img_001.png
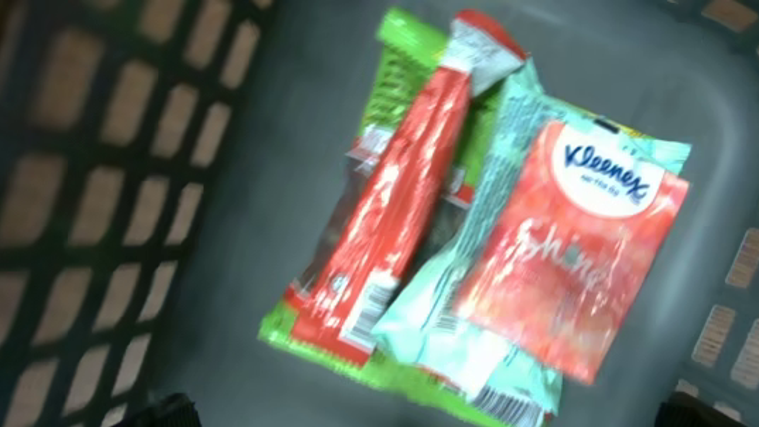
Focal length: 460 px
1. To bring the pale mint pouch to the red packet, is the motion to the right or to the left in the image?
Right
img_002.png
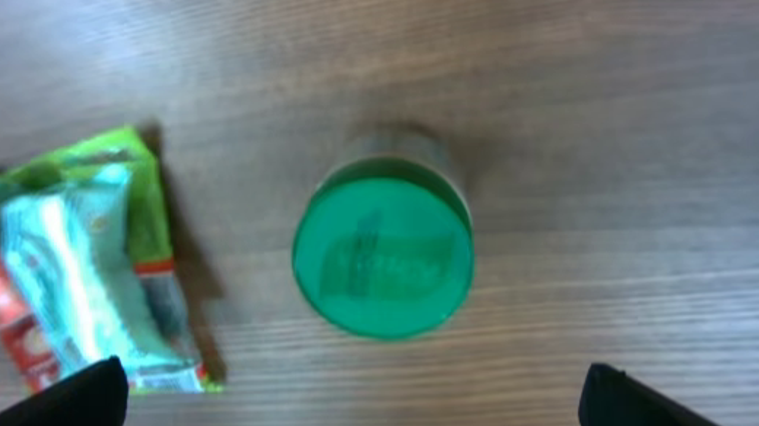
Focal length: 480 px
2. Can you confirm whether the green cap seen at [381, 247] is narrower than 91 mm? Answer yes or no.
Yes
